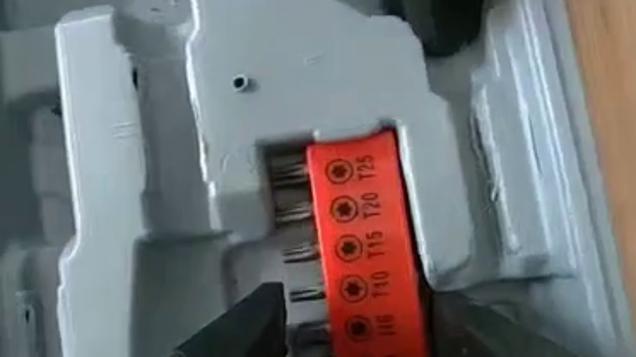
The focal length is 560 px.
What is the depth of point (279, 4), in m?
0.107
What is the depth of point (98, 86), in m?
0.105
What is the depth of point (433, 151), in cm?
10.3
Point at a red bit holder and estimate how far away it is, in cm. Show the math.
Pixel: (366, 267)
Opposite edges: (323, 272), (416, 258)
Span in pixels = √((416 − 323)² + (272 − 258)²) = 94 px
True span ≈ 1.7 cm
Distance from the camera = focal length × true span ÷ span in pixels = 560 × 1.7 ÷ 94 = 10.1 cm
